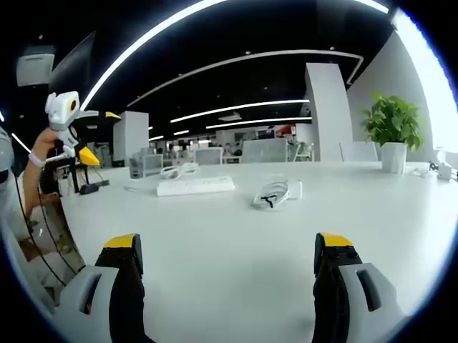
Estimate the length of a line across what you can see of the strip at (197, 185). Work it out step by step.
Actual span ≈ 21.5 cm
Opposite edges: (156, 189), (234, 183)
Span in the image = √((234 − 156)² + (189 − 183)²) = 78 px
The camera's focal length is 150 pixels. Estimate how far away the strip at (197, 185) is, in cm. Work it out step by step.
Distance = focal length × actual span ÷ span in the image = 150 × 21.5 ÷ 78 = 41.3 cm
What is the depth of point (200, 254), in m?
0.138
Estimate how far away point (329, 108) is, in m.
2.311
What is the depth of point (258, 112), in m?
4.564
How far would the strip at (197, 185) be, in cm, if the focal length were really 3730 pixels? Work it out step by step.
Distance = focal length × actual span ÷ span in the image = 3730 × 21.5 ÷ 78 = 1028.1 cm
